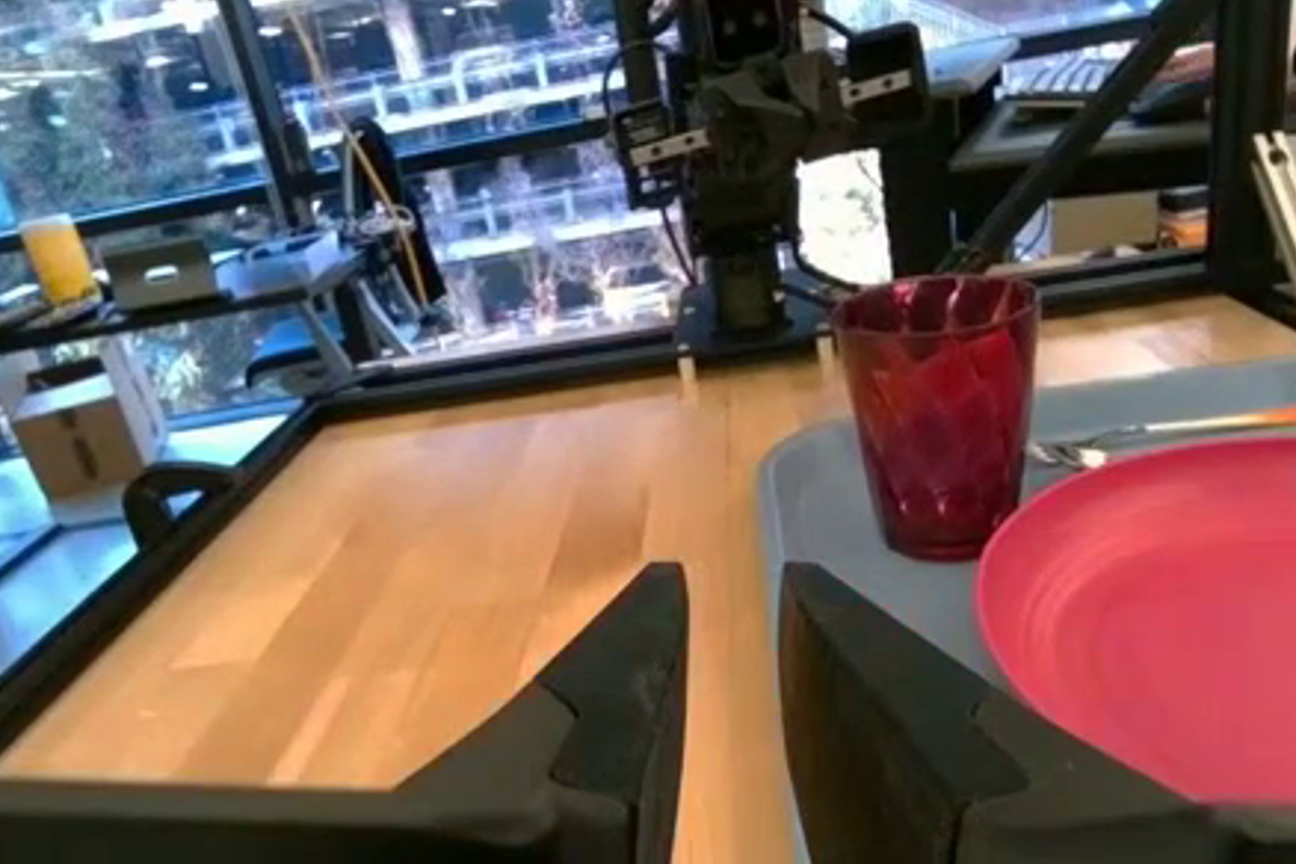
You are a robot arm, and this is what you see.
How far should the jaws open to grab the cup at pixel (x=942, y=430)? Around 7.6 cm
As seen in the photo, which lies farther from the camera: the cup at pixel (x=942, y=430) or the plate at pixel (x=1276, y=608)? The cup
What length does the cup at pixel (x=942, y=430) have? Around 13.2 cm
